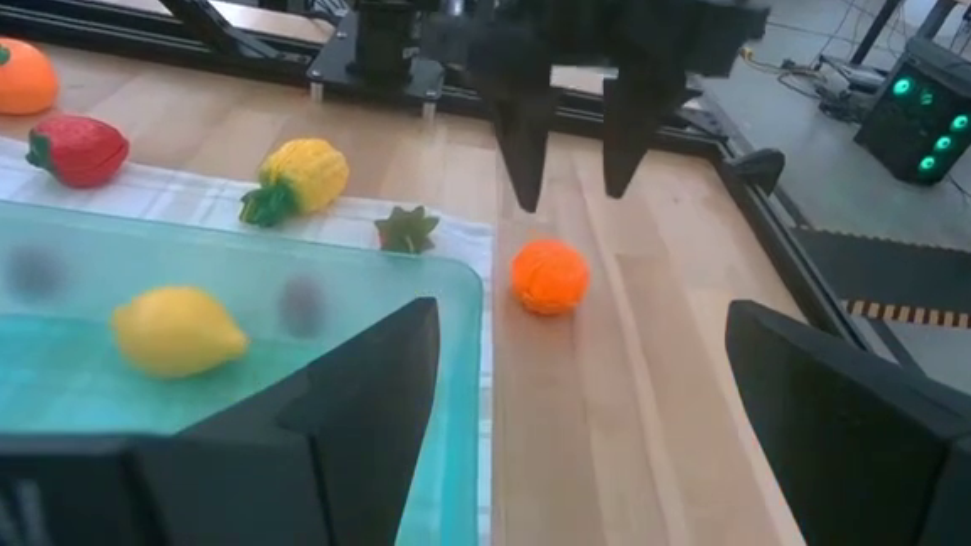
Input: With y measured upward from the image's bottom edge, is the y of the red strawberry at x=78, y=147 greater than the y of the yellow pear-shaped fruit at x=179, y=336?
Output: yes
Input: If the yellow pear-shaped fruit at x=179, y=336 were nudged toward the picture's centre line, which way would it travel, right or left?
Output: right
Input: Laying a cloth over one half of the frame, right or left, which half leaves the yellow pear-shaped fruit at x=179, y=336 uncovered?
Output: right
